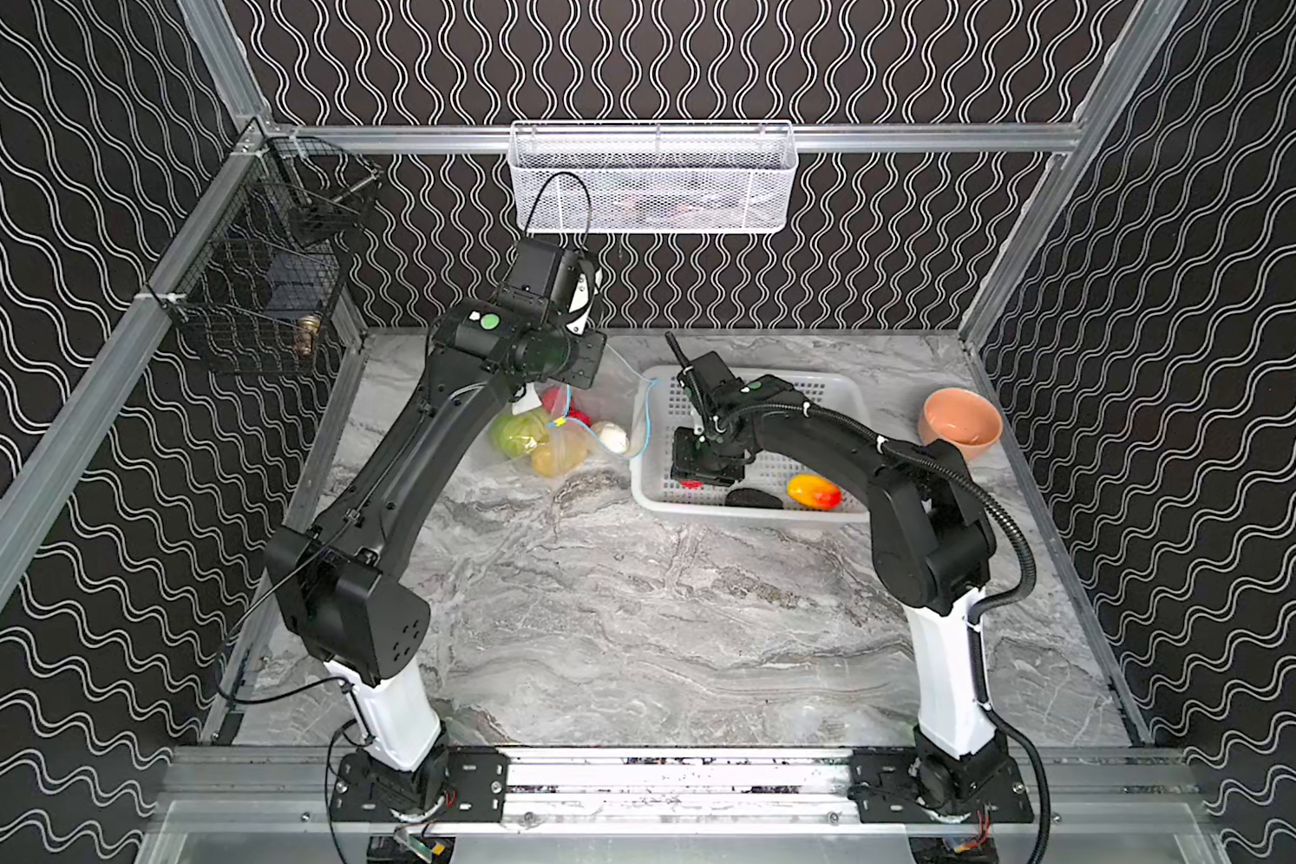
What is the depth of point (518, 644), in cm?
87.1
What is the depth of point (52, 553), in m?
0.61
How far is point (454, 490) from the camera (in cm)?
101.4
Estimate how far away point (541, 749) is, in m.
0.79
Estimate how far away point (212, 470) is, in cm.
85.7
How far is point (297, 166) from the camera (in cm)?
99.5
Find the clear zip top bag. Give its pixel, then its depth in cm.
(581, 423), 81.6 cm
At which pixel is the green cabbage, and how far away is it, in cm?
(512, 435), 99.6 cm
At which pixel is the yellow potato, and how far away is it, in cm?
(564, 441), 78.6 cm
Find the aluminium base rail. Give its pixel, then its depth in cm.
(1119, 790), 77.2 cm
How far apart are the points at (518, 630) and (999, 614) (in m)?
0.66
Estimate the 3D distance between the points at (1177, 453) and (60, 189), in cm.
124.3
